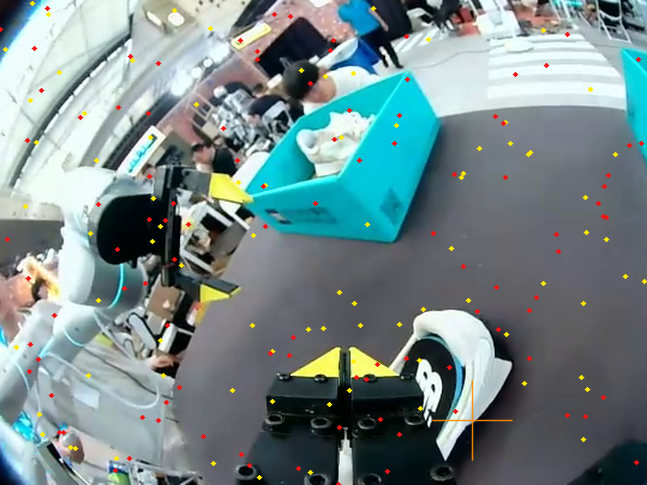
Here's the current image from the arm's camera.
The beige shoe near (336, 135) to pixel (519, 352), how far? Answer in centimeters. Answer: 48.7
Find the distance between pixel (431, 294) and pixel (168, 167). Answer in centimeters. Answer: 32.4
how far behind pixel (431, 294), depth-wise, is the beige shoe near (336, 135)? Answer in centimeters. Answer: 21.0
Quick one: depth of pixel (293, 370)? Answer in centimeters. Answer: 36.3
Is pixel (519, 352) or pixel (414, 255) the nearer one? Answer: pixel (519, 352)
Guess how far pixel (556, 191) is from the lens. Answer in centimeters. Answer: 21.8
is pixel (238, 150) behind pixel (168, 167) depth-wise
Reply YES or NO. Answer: YES.
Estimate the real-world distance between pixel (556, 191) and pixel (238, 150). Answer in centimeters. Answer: 518.3
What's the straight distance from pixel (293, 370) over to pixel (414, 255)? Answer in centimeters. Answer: 25.7
